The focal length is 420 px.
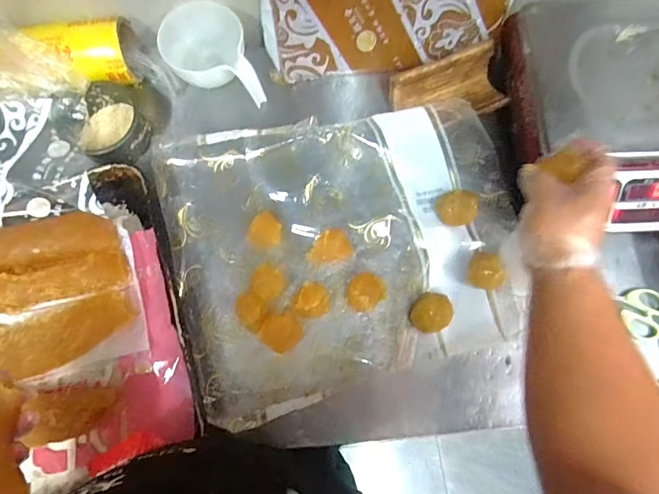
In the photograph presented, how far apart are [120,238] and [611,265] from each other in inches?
26.72

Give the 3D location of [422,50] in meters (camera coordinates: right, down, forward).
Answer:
(0.134, -0.285, 0.610)

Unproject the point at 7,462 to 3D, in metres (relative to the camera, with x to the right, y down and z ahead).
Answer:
(-0.289, 0.194, 0.378)

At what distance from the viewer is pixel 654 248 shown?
57.7 centimetres

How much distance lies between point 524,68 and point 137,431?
2.216 ft

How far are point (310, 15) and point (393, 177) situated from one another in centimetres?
24.2

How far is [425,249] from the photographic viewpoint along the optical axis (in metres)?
0.579

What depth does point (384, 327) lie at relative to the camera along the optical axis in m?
0.560

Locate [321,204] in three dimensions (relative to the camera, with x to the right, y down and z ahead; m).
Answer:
(-0.011, -0.062, 0.606)

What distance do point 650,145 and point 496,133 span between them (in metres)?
0.196

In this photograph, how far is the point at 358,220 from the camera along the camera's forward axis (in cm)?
60.0

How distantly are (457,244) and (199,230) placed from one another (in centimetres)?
35.7

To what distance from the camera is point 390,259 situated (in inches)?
22.93

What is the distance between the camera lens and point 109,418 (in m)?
0.523

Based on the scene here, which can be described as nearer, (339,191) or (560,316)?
(560,316)

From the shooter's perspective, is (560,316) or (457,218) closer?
(560,316)

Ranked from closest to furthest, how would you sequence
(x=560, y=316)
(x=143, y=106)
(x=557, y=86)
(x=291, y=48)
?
(x=560, y=316)
(x=557, y=86)
(x=291, y=48)
(x=143, y=106)

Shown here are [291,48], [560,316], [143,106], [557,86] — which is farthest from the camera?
[143,106]

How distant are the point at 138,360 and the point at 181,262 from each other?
135 mm

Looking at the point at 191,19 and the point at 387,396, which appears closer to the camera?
the point at 387,396

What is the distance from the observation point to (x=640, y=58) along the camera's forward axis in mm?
542

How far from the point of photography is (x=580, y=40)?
542 mm

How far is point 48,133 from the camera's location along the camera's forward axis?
575 mm
